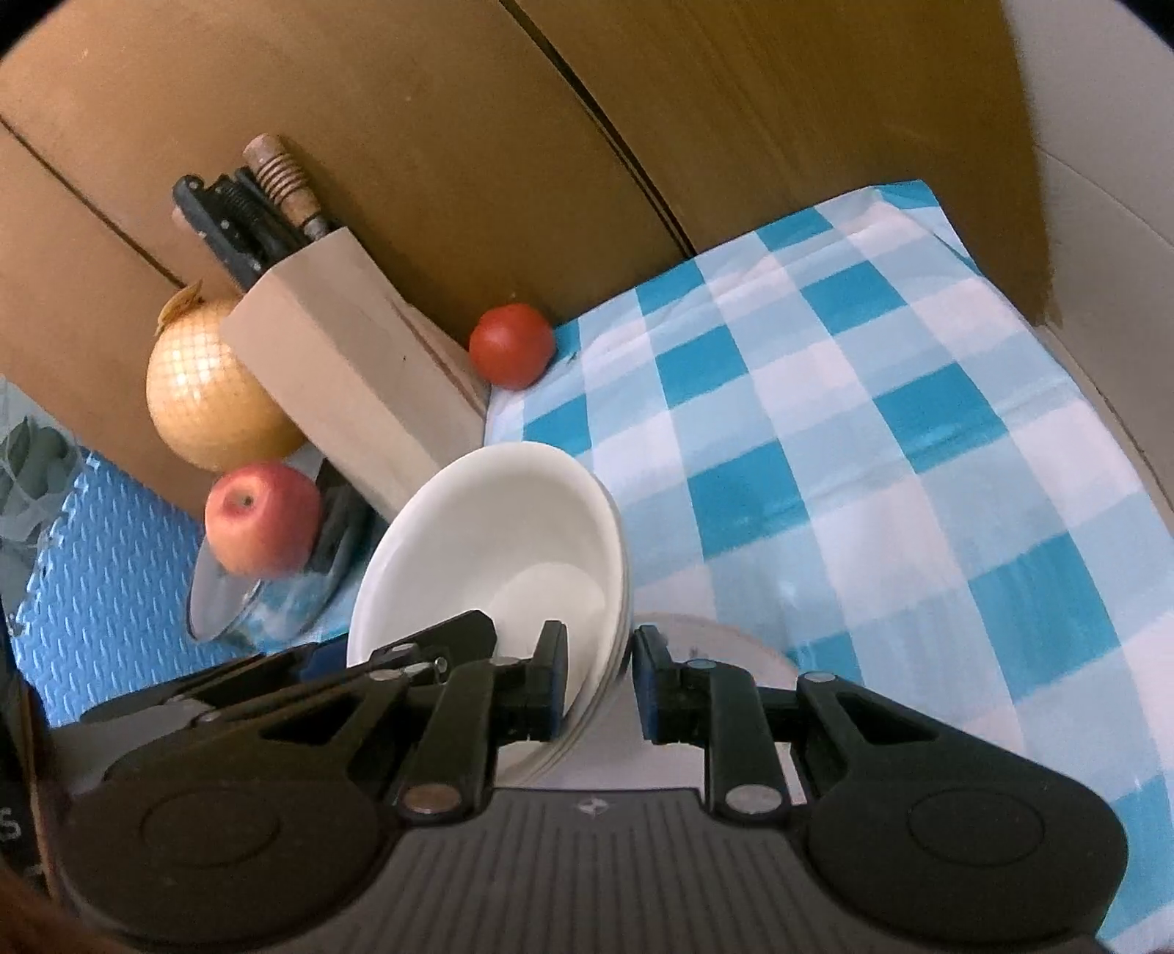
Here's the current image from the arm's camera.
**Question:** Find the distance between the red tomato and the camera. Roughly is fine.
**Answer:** 15 inches

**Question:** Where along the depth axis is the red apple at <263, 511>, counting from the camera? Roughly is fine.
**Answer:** 12 inches

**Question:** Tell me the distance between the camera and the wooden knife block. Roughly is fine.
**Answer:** 13 inches

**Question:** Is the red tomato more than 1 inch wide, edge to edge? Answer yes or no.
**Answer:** yes

